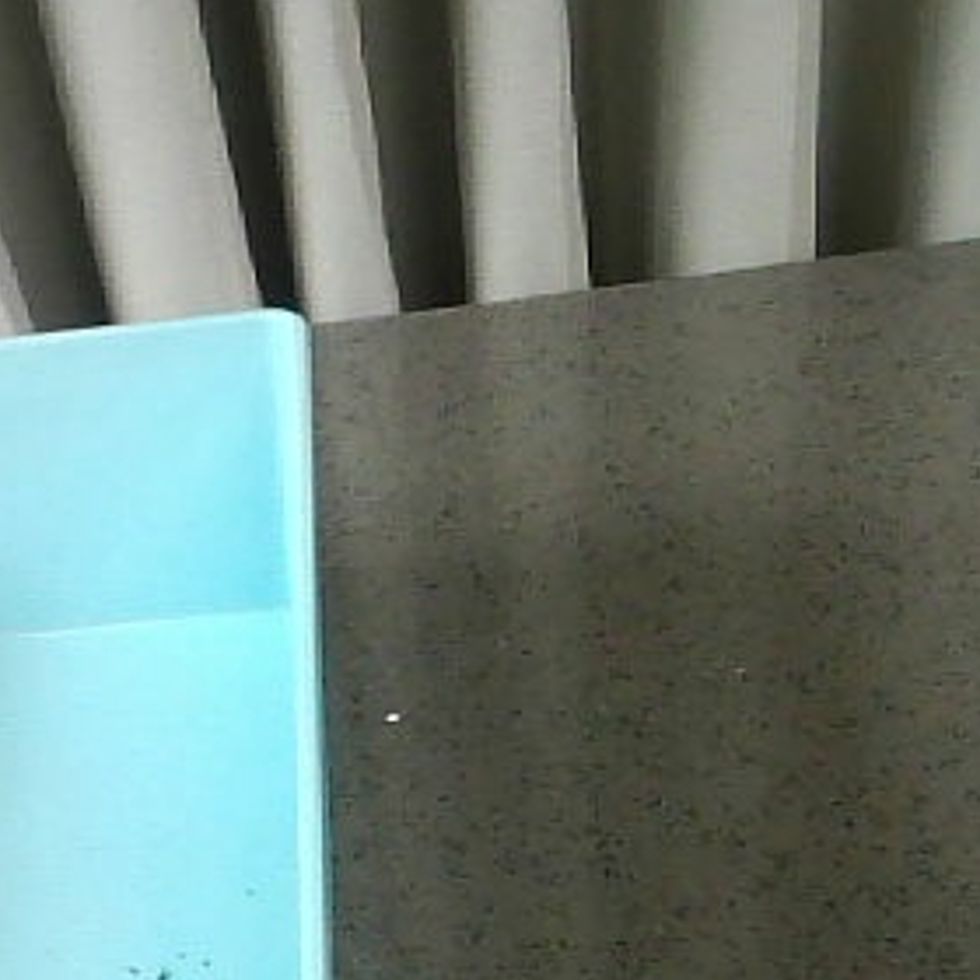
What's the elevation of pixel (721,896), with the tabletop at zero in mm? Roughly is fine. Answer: 0
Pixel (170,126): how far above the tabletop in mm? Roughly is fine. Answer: 88
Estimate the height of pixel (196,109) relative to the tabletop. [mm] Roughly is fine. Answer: 91
